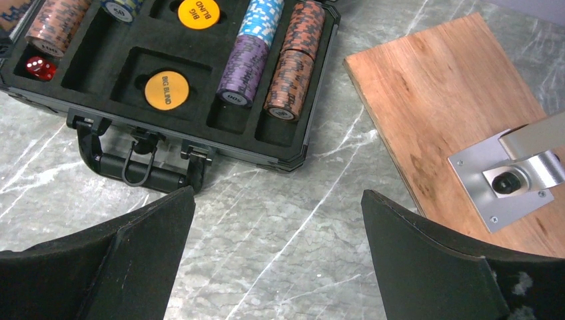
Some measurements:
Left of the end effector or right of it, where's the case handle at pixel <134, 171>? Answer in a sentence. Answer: In this image, the case handle at pixel <134, 171> sits on the gripper's left.
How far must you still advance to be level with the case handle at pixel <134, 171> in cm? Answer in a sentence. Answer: The forward distance from the fingertips along the gripper's pointing direction to the case handle at pixel <134, 171> is 10.7 centimetres.
